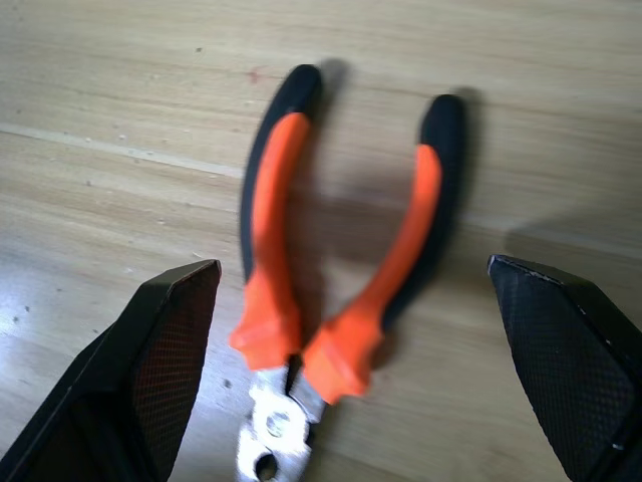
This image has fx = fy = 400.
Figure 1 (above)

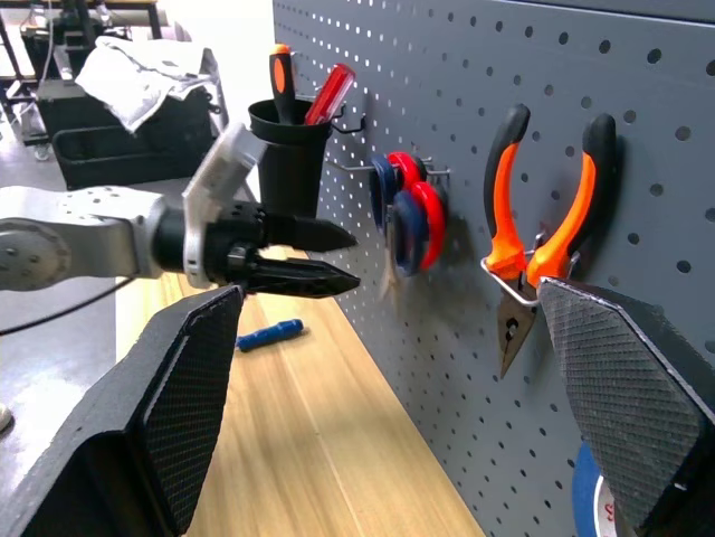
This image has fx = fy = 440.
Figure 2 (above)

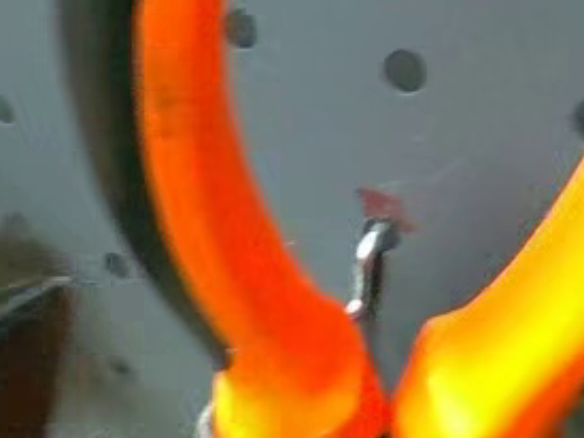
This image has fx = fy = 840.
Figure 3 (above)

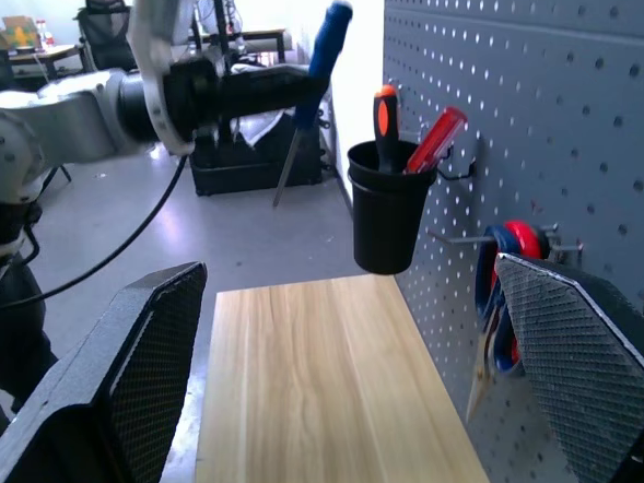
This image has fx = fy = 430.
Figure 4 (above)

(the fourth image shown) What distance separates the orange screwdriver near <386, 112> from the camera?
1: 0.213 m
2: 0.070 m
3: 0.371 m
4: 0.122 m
3: 0.371 m
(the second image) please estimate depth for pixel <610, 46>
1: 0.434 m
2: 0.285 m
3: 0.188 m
3: 0.188 m
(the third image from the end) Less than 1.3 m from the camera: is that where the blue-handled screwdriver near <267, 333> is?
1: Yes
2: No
1: Yes
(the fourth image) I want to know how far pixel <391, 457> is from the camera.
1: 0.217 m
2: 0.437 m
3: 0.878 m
2: 0.437 m
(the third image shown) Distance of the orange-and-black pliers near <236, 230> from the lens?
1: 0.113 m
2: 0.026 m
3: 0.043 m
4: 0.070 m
4: 0.070 m
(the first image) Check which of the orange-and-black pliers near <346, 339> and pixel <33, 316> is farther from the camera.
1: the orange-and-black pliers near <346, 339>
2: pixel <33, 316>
2: pixel <33, 316>
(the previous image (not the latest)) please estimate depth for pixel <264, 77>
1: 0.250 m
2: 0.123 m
2: 0.123 m
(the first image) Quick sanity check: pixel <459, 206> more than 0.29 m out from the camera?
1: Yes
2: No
2: No
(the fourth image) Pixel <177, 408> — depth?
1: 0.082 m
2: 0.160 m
1: 0.082 m
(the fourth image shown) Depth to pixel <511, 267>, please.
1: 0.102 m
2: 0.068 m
1: 0.102 m
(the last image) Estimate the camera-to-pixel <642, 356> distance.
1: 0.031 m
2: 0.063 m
2: 0.063 m
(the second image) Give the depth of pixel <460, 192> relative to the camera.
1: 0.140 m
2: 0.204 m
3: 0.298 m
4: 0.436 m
3: 0.298 m
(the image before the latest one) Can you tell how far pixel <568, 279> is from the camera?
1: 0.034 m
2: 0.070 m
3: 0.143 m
2: 0.070 m
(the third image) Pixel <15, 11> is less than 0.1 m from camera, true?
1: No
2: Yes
1: No
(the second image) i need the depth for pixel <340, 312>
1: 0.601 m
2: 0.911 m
1: 0.601 m
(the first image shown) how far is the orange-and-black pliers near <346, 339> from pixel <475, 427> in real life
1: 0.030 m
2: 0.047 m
2: 0.047 m
